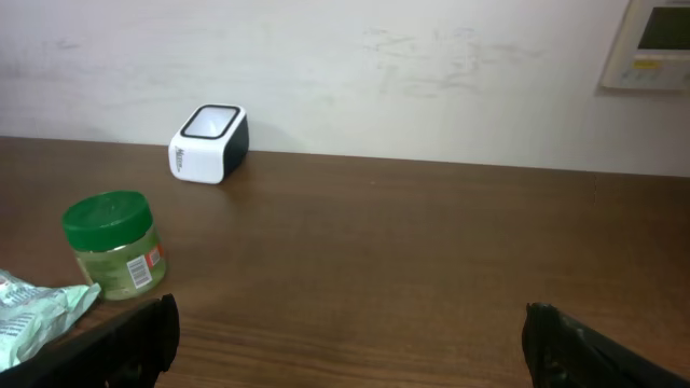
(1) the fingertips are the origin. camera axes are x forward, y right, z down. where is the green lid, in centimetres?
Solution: (19.9, -19.6, -1.1)
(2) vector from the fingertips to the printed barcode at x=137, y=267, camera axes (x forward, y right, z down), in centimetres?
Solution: (22.0, -18.5, 3.3)
